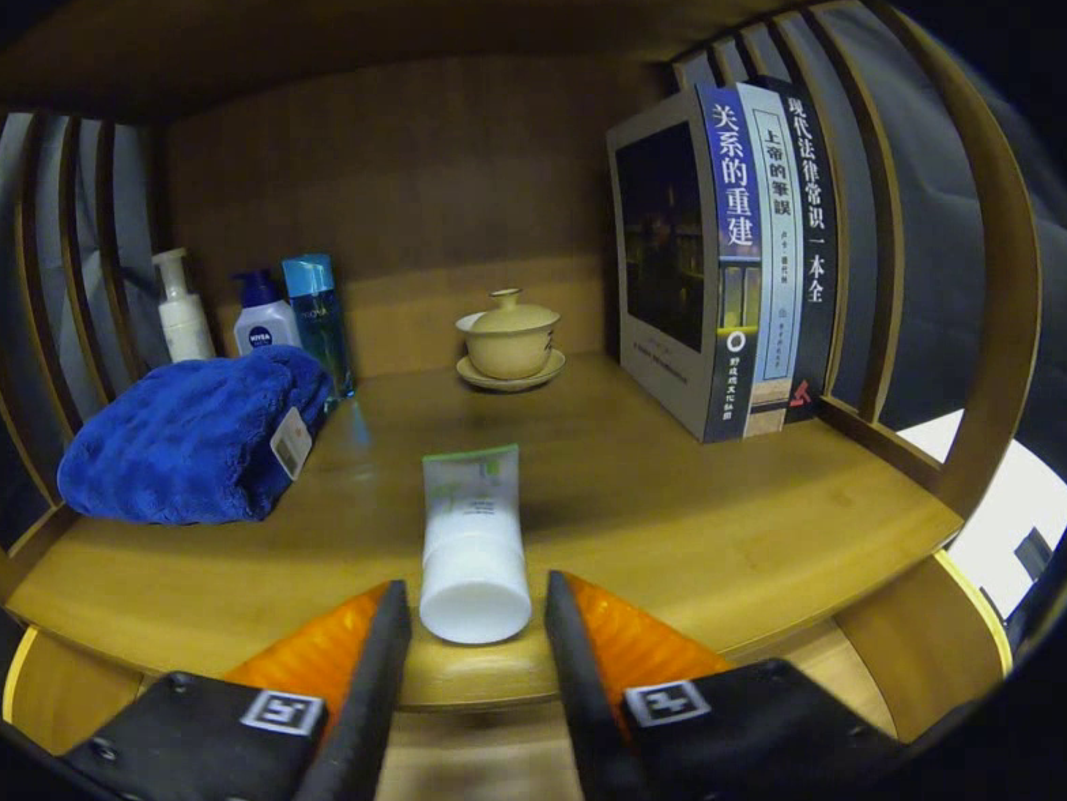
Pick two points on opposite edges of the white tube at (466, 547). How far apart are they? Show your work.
Physical size ≈ 3.8 cm
Opposite edges: (423, 551), (523, 542)
Size in pixels = √((523 − 423)² + (551 − 542)²) = 100 px
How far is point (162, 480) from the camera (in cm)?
20.7
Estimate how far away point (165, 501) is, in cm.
20.4
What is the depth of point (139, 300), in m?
0.339
